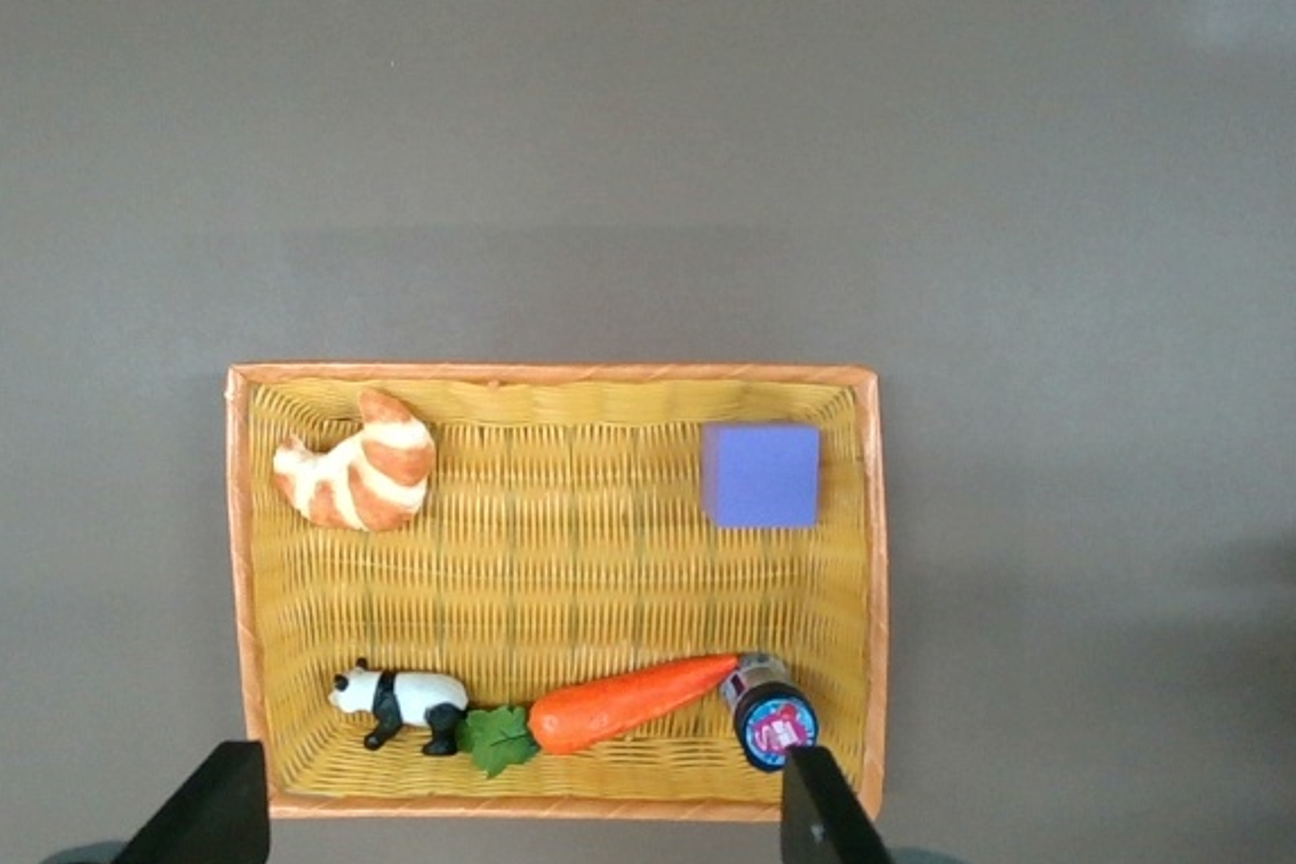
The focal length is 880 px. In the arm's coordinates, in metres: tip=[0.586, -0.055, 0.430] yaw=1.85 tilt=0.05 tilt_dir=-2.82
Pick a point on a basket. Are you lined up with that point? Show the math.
Basket: at (559, 559)
Going straight down, the gripper lands at: (567, 534)
Gap right in the image: about -0.005 m
Gap up in the image: about -0.017 m
Image right, in the arm's axes = (cos(yaw), sin(yaw)) = (cos(1.85), sin(1.85)) = (-0.276, 0.961)
Image up, in the arm's axes = (-sin(yaw), cos(yaw)) = (-0.961, -0.276)
Move = gap right * image right + gap up * image up = -0.005 * (-0.276, 0.961) + (-0.017) * (-0.961, -0.276) = (0.018, 0.000) m
Goal = tip + move = (0.586, -0.055) + (0.018, 0.000) = (0.604, -0.055) m
Distance to move = sqrt(0.018^2 + 0.000^2) = 0.018 m
Lined up (within 0.02 m)? 0.018 < 0.02, so yes
